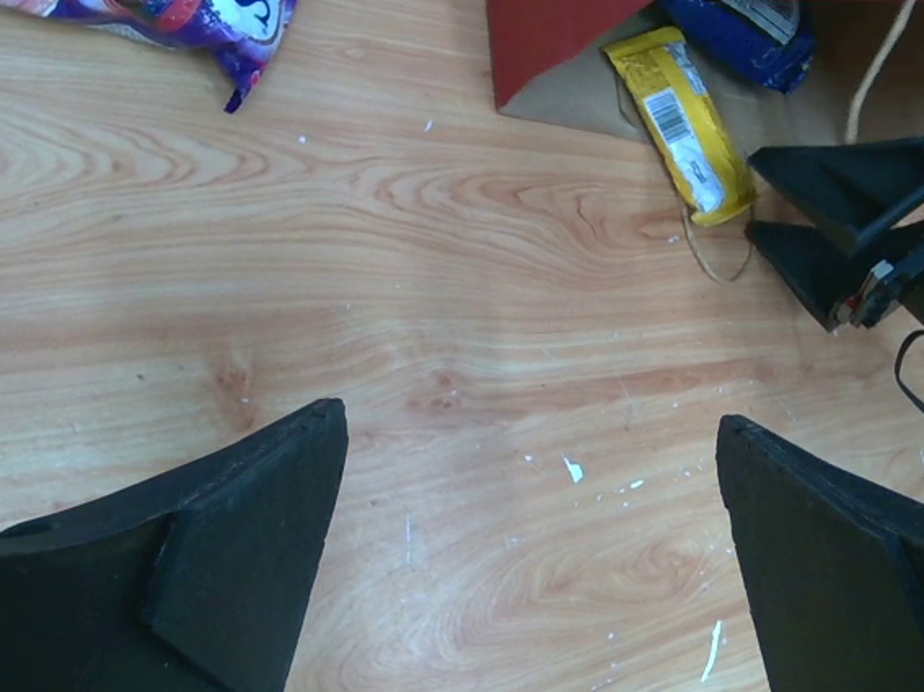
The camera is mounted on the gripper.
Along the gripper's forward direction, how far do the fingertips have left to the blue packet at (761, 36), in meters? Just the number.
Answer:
0.328
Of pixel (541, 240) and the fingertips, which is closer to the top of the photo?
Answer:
Pixel (541, 240).
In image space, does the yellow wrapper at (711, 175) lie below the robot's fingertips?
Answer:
No.
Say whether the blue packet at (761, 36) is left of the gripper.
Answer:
No.
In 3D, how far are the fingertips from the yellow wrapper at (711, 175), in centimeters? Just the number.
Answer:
29.1
